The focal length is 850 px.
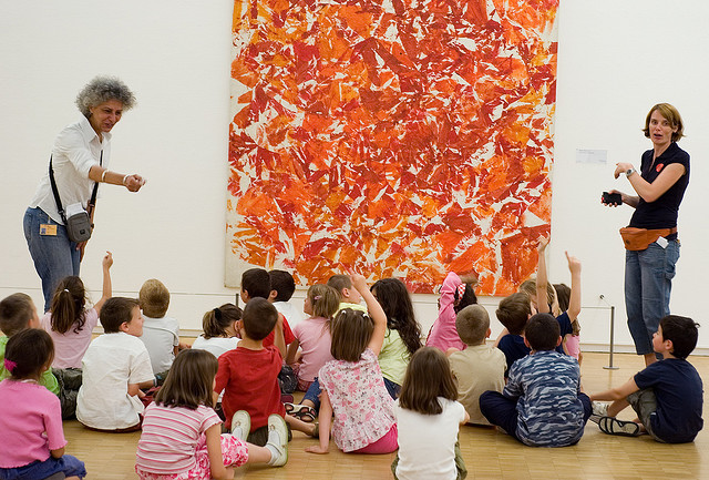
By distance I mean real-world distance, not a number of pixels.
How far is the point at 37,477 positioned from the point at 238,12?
18.5 feet

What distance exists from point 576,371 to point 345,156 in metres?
4.10

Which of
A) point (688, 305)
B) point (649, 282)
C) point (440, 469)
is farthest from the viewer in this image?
point (688, 305)

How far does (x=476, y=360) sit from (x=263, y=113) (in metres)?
4.09

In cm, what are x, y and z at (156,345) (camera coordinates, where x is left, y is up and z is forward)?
(130, -69, 561)

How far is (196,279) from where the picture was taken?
336 inches

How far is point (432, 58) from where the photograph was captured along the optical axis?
8.32 meters

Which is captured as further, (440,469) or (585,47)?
(585,47)

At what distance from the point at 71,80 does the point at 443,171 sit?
3824 mm

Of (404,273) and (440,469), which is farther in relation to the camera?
(404,273)

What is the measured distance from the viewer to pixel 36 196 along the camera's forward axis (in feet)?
18.9

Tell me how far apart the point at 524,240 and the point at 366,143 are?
1822mm

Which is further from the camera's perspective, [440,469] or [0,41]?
[0,41]

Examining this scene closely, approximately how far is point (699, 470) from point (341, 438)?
6.27ft

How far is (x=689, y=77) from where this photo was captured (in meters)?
8.26

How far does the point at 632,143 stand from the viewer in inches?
327

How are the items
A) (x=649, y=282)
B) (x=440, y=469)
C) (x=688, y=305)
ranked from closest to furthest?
(x=440, y=469) → (x=649, y=282) → (x=688, y=305)

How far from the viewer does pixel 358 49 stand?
328 inches

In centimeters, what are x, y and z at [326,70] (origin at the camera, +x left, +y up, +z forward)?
(28, 166, 835)

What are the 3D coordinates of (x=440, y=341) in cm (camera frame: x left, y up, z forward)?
(-60, -71, 596)

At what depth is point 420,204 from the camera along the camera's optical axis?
841 centimetres

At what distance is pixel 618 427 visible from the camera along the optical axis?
519 cm

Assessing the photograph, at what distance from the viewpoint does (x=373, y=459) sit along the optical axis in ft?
15.1
